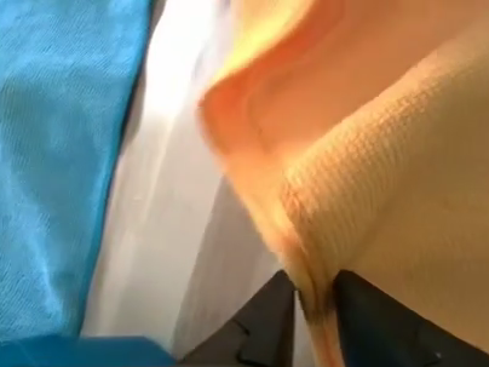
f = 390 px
Measured at the fingertips, my distance to the blue towel at column 6, row 206 is 22 centimetres.
